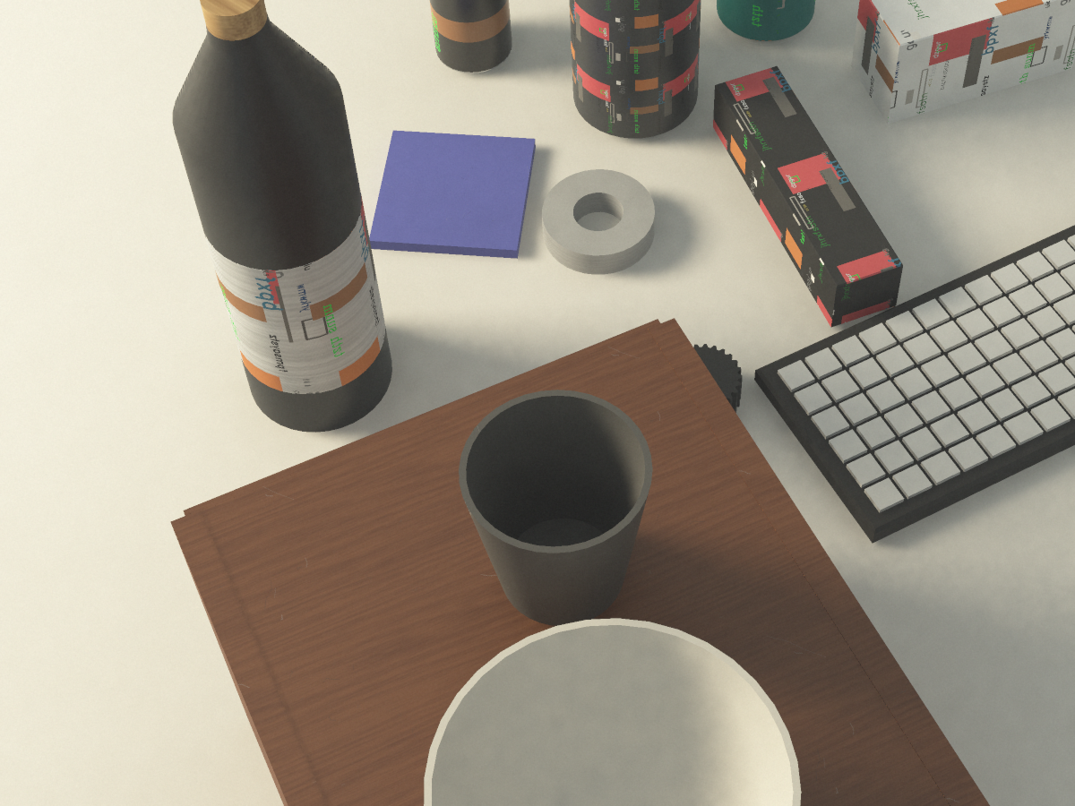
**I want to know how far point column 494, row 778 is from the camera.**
Roughly 767 millimeters.

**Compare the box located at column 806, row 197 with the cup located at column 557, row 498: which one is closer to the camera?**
The cup is closest.

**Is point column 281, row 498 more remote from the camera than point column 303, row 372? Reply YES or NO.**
NO.

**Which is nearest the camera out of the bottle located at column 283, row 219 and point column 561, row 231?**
The bottle located at column 283, row 219 is closer to the camera.

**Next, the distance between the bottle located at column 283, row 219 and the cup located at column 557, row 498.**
Roughly 239 millimeters.

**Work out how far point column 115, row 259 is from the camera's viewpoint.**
It's roughly 1223 millimeters from the lens.

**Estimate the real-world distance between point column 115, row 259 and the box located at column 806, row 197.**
They're about 443 millimeters apart.

